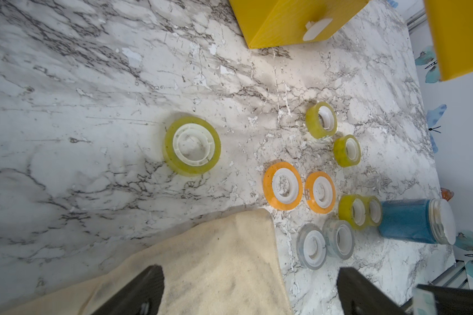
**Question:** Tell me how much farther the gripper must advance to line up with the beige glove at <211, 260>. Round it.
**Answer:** Estimated 5 centimeters.

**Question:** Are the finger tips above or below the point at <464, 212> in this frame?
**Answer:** The finger tips appear below the point at <464, 212> in the frame.

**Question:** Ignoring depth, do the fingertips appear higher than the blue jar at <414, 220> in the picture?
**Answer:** No.

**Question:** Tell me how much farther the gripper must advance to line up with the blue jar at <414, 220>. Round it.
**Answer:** Estimated 16 centimeters.

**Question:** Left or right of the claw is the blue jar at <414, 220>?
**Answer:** Should be right.

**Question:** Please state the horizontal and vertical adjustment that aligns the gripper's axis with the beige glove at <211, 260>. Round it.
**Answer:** Aligning the claw with the beige glove at <211, 260> in gripper coordinates takes 3 centimeters left and 5 centimeters down.

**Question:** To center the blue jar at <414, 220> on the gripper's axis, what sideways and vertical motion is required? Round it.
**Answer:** To center the blue jar at <414, 220> on the tool axis, the gripper moves 25 centimeters right and 10 centimeters down.

